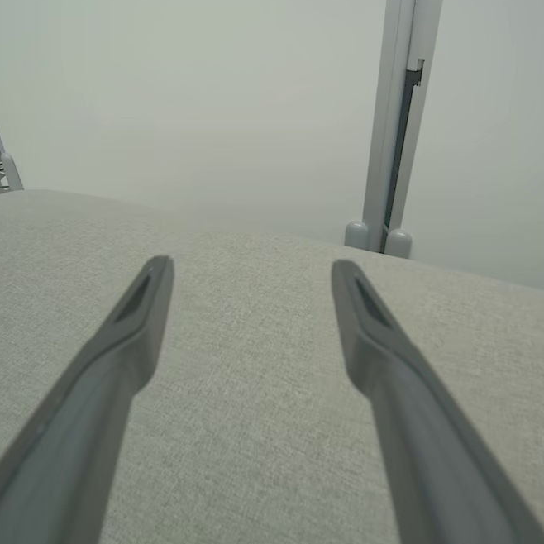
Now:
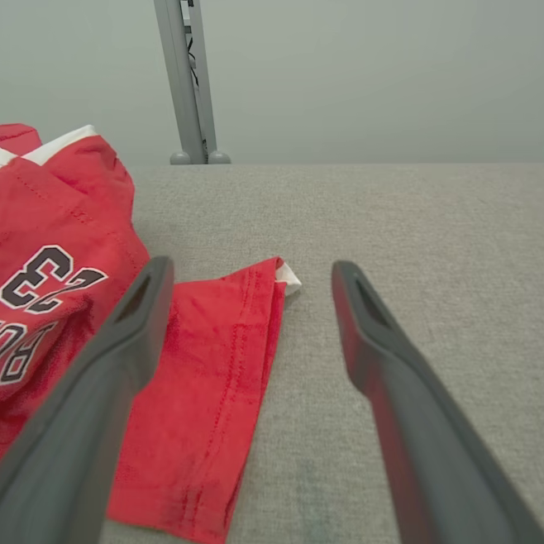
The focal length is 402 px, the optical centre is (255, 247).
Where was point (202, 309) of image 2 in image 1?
hidden
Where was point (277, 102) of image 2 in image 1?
[485, 195]
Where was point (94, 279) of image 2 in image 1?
hidden
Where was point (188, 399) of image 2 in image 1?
out of view
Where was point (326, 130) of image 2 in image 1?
[538, 235]
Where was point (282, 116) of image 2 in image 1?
[487, 210]
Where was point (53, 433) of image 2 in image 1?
on the gripper
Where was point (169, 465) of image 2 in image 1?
out of view
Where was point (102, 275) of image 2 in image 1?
hidden
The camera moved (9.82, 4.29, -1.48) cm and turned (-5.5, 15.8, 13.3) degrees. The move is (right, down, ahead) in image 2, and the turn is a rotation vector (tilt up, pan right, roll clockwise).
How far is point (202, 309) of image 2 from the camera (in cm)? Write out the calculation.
Same point in image 1: hidden, so can't triangulate
Estimated depth ≈ 21.4 cm
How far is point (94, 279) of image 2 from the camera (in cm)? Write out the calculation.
Same point in image 1: hidden, so can't triangulate
Estimated depth ≈ 16.8 cm
